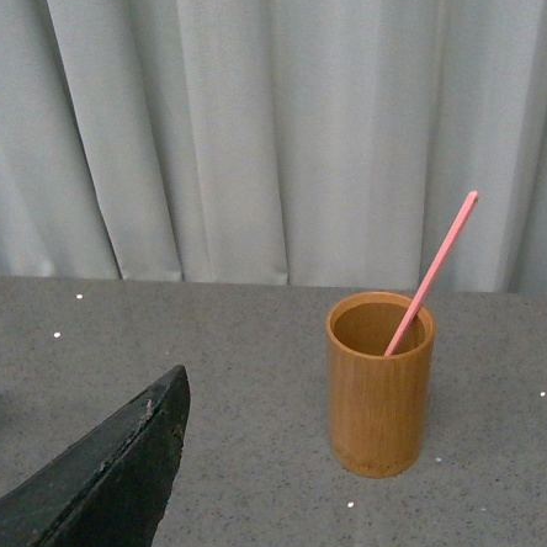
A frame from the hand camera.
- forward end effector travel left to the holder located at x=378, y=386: 18.0 cm
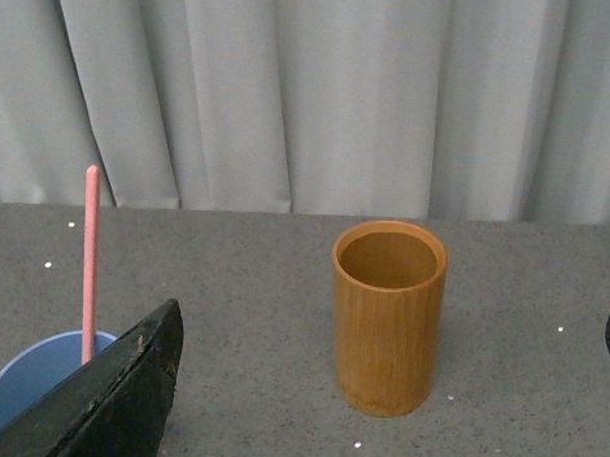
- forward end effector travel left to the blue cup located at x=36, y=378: 14.5 cm
